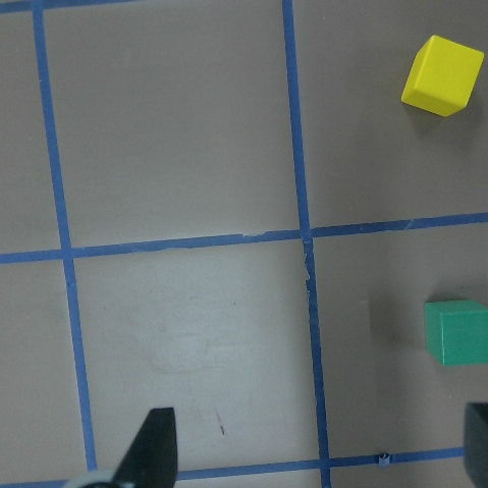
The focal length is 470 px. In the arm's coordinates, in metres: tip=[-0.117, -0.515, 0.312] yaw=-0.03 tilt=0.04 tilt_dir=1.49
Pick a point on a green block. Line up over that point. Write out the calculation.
Green block: at (458, 325)
Where the gripper would land: (292, 281)
Offset right in the image: about 0.150 m
Offset up in the image: about -0.036 m
Image right, in the arm's axes = (cos(yaw), sin(yaw)) = (cos(-0.03), sin(-0.03)) = (1.000, -0.030)
Image up, in the arm's axes = (-sin(yaw), cos(yaw)) = (0.030, 1.000)
Move = offset right * image right + offset up * image up = 0.150 * (1.000, -0.030) + (-0.036) * (0.030, 1.000) = (0.149, -0.040) m
New position = tip + move = (-0.117, -0.515) + (0.149, -0.040) = (0.032, -0.555) m
Length of the move = sqrt(0.149^2 + (-0.040)^2) = 0.154 m
Lined up to begin with (within 0.02 m)? 0.154 >= 0.02, so no
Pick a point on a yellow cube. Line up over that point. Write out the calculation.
Yellow cube: at (445, 68)
Where the gripper would land: (292, 281)
Offset right in the image: about 0.134 m
Offset up in the image: about 0.194 m
Image right, in the arm's axes = (cos(yaw), sin(yaw)) = (cos(-0.03), sin(-0.03)) = (1.000, -0.030)
Image up, in the arm's axes = (-sin(yaw), cos(yaw)) = (0.030, 1.000)
Move = offset right * image right + offset up * image up = 0.134 * (1.000, -0.030) + 0.194 * (0.030, 1.000) = (0.140, 0.190) m
New position = tip + move = (-0.117, -0.515) + (0.140, 0.190) = (0.023, -0.325) m
Length of the move = sqrt(0.140^2 + 0.190^2) = 0.236 m
Lined up to begin with (within 0.02 m)? 0.236 >= 0.02, so no
